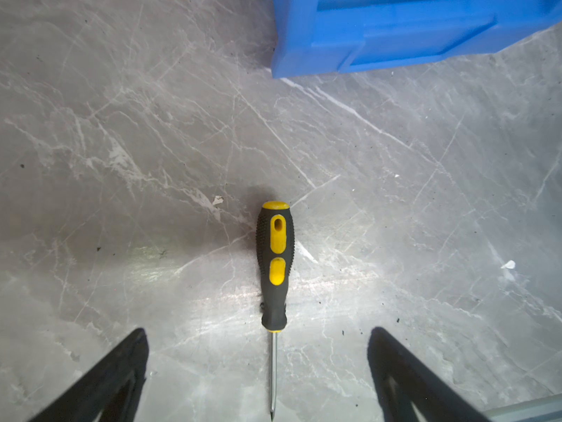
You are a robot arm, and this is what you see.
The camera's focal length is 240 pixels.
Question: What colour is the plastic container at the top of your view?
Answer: The plastic container is blue.

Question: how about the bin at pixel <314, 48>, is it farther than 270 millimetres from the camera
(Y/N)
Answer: N.

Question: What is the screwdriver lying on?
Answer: A grey marbled surface

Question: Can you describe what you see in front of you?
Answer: I see a black and yellow screwdriver lying on a grey marble-patterned surface, with part of a blue plastic bin at the top and two dark gripper fingers at the bottom.

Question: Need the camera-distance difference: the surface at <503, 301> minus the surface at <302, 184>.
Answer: 45 millimetres.

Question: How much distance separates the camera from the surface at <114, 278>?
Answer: 155 millimetres.

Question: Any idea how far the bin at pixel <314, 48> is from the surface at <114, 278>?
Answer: 180 millimetres.

